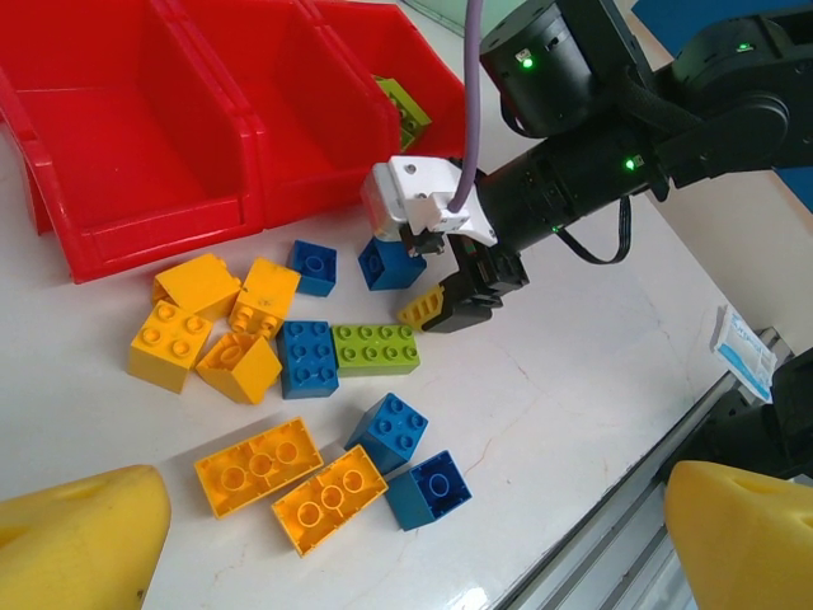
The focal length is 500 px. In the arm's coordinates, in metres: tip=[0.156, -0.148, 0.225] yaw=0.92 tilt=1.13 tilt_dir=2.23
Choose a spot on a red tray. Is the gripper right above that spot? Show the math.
Red tray: pixel (140, 153)
Spot straight below the gripper: (217, 592)
Gap right in the image ≈ -0.112 m
Gap up in the image ≈ 0.272 m
Image right, in the arm's axes = (cos(yaw), sin(yaw)) = (cos(0.92), sin(0.92)) = (0.606, 0.796)
Image up, in the arm's axes = (-sin(yaw), cos(yaw)) = (-0.796, 0.606)
Move = gap right × image right + gap up × image up = -0.112 × (0.606, 0.796) + 0.272 × (-0.796, 0.606) = (-0.284, 0.076) m
New position = tip + move = (0.156, -0.148) + (-0.284, 0.076) = (-0.128, -0.072) m
Distance to move = √((-0.284)² + 0.076²) = 0.294 m
Lined up (within 0.02 m)? 0.294 ≥ 0.02, so no
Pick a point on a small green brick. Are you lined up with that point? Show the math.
Small green brick: pixel (369, 350)
Spot straight below the gripper: (217, 592)
Gap right in the image ≈ 0.068 m
Gap up in the image ≈ 0.147 m
Image right, in the arm's axes = (cos(yaw), sin(yaw)) = (cos(0.92), sin(0.92)) = (0.606, 0.796)
Image up, in the arm's axes = (-sin(yaw), cos(yaw)) = (-0.796, 0.606)
Move = gap right × image right + gap up × image up = 0.068 × (0.606, 0.796) + 0.147 × (-0.796, 0.606) = (-0.076, 0.143) m
New position = tip + move = (0.156, -0.148) + (-0.076, 0.143) = (0.080, -0.005) m
Distance to move = √((-0.076)² + 0.143²) = 0.162 m
Lined up (within 0.02 m)? 0.162 ≥ 0.02, so no
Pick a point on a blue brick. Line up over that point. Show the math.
Blue brick: pixel (427, 492)
Spot straight below the gripper: (217, 592)
Gap right in the image ≈ 0.103 m
Gap up in the image ≈ 0.053 m
Image right, in the arm's axes = (cos(yaw), sin(yaw)) = (cos(0.92), sin(0.92)) = (0.606, 0.796)
Image up, in the arm's axes = (-sin(yaw), cos(yaw)) = (-0.796, 0.606)
Move = gap right × image right + gap up × image up = 0.103 × (0.606, 0.796) + 0.053 × (-0.796, 0.606) = (0.020, 0.114) m
New position = tip + move = (0.156, -0.148) + (0.020, 0.114) = (0.176, -0.034) m
Distance to move = √(0.020² + 0.114²) = 0.116 m
Lined up already (within 0.02 m)? 0.116 ≥ 0.02, so no
